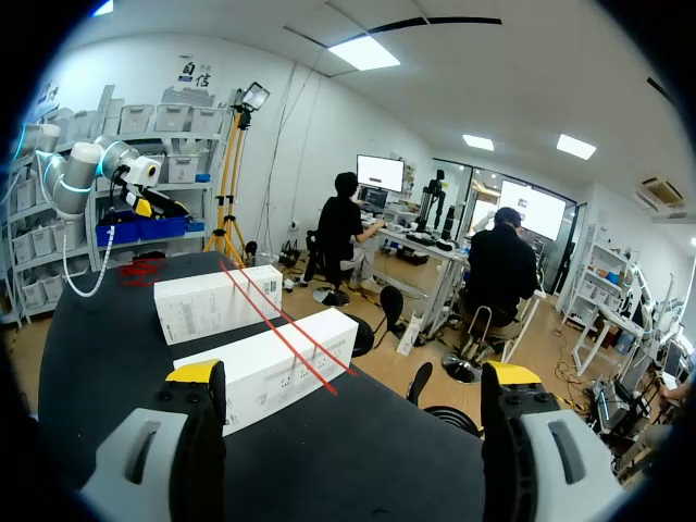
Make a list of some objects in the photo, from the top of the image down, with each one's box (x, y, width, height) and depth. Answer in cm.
white storage bin: [190, 107, 35, 27]; 127.7 cm
computer monitor: [357, 154, 48, 38]; 235.0 cm
white storage bin: [167, 154, 32, 30]; 129.4 cm
white cardboard box: [153, 265, 130, 80]; 35.7 cm
white cardboard box: [174, 308, 184, 128]; 24.0 cm
black chair: [406, 362, 76, 76]; 69.2 cm

